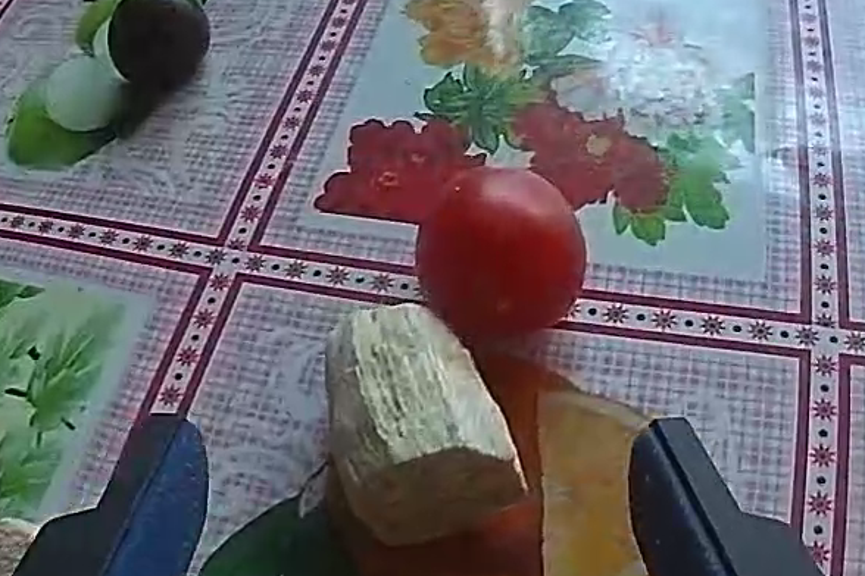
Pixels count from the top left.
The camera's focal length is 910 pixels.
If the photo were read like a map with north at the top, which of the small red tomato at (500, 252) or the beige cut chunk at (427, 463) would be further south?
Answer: the beige cut chunk
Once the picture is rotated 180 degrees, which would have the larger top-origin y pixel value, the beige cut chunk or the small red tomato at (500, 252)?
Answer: the small red tomato
